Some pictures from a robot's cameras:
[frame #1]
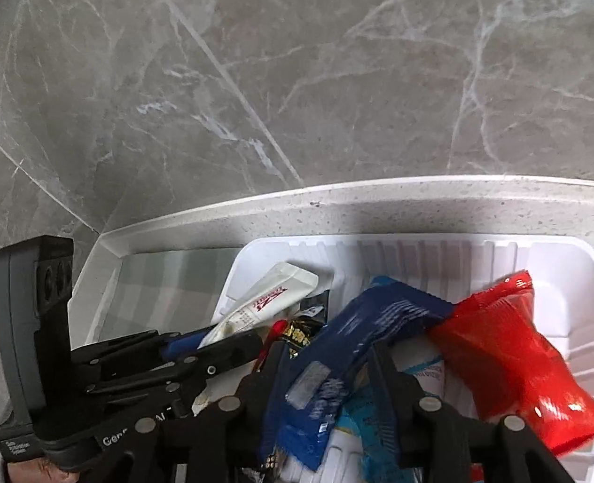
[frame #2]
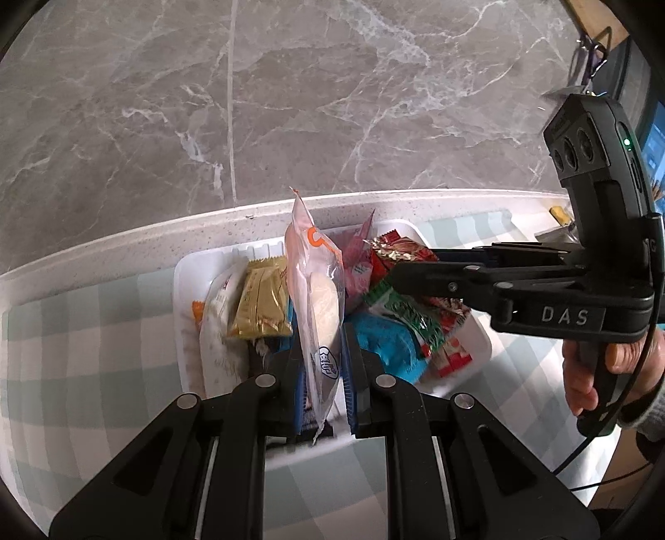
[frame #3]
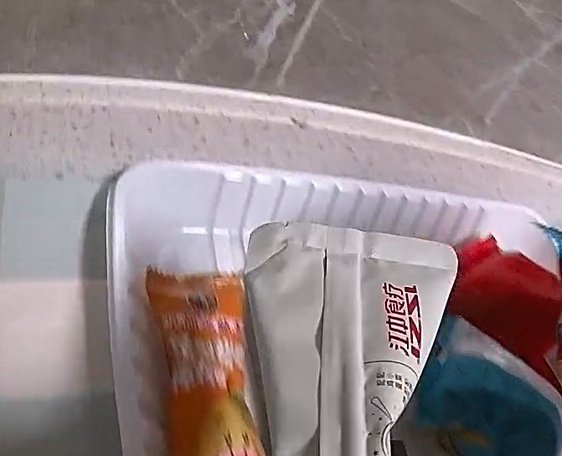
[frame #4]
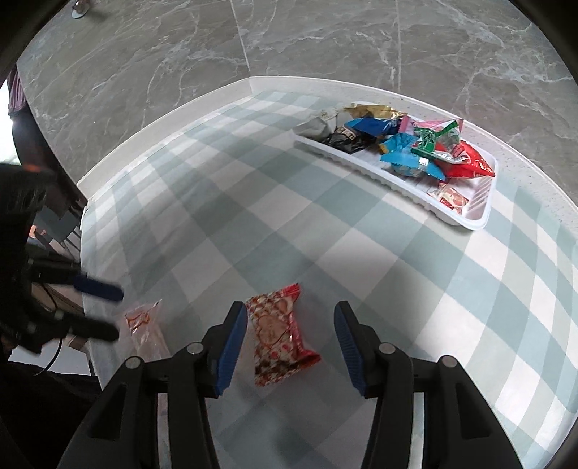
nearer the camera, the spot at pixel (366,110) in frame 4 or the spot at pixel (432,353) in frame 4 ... The spot at pixel (432,353) in frame 4
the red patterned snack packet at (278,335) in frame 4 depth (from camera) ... 14.3 cm
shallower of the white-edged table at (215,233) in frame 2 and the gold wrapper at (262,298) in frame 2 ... The gold wrapper
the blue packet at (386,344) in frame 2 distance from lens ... 21.2 cm
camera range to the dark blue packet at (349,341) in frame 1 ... 13.7 cm
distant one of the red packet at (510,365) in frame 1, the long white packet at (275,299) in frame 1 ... The long white packet
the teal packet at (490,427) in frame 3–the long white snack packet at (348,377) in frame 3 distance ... 16.6 cm
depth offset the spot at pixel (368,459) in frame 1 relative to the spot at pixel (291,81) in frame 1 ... -3.4 cm
